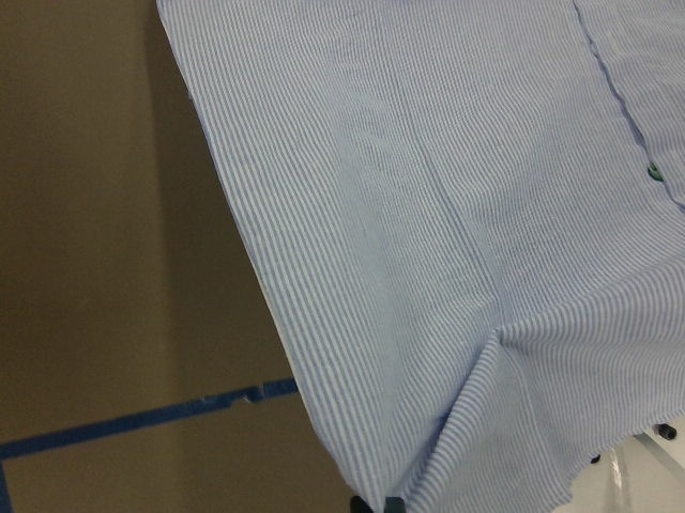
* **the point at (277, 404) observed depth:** 30.4 centimeters
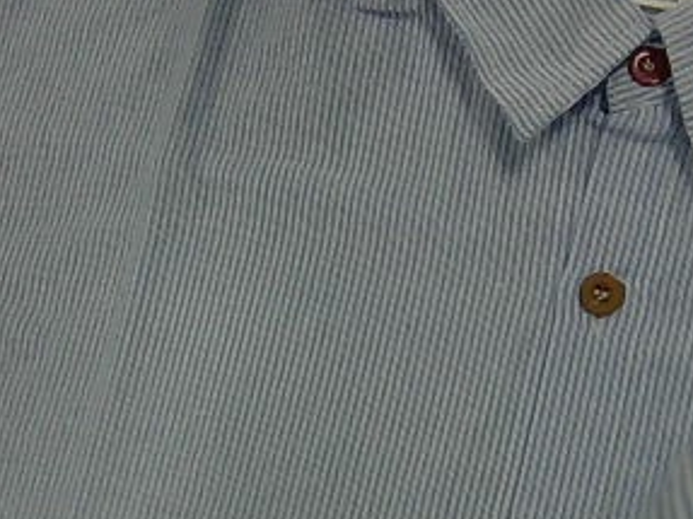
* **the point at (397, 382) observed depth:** 33.8 centimeters
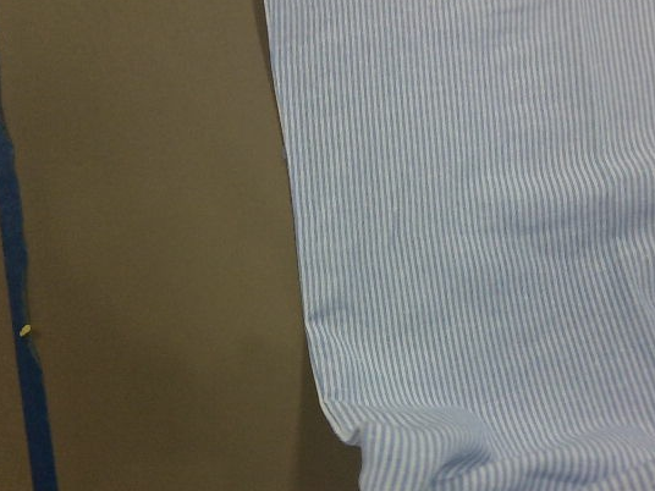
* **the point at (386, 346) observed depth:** 23.7 centimeters
